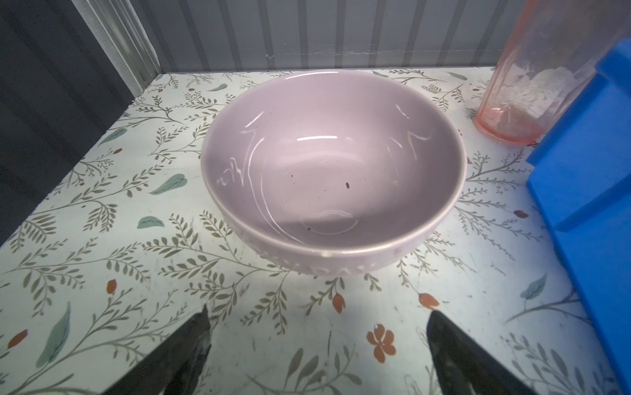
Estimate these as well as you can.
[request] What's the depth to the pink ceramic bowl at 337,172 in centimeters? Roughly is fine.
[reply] 20 centimeters
